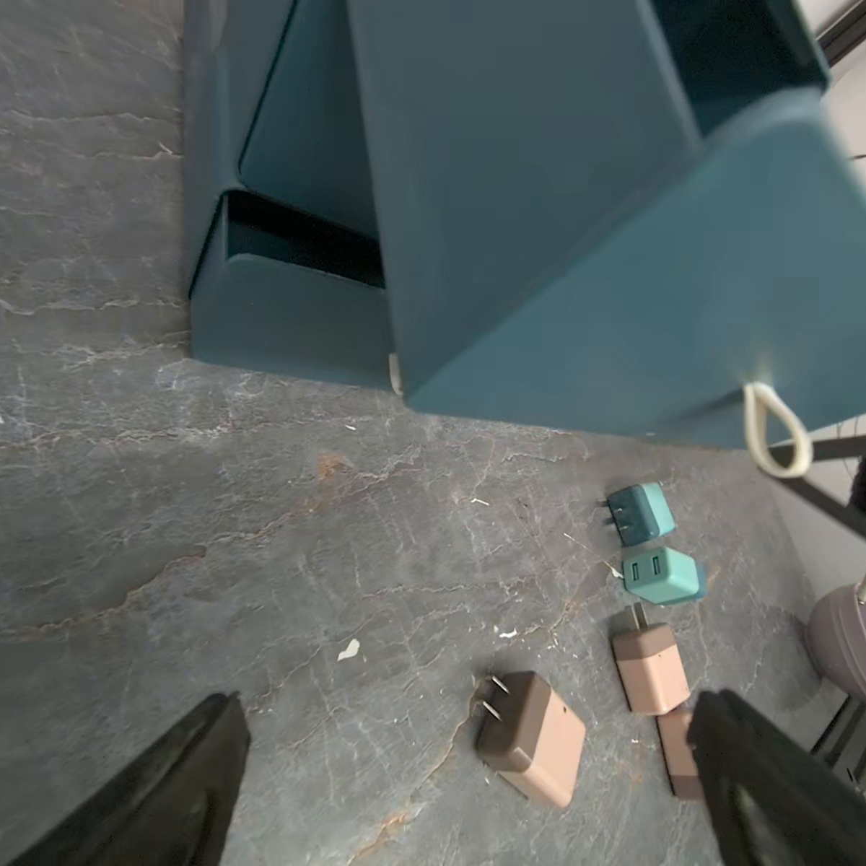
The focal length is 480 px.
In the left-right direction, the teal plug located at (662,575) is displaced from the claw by 5.4 in to the right.
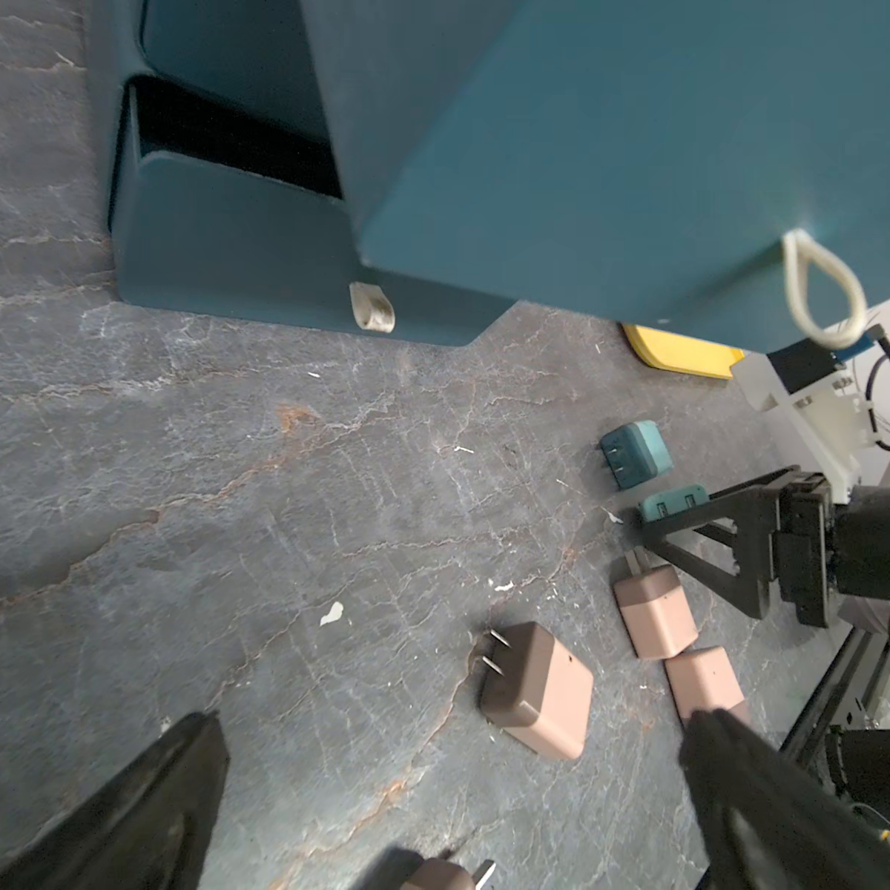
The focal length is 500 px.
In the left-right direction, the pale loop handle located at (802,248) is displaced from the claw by 2.8 in to the right.
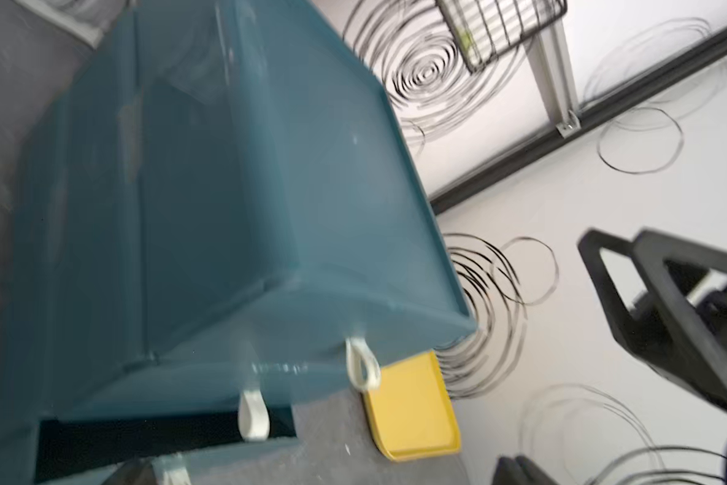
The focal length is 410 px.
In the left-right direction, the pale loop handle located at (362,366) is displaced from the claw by 0.7 in to the right.
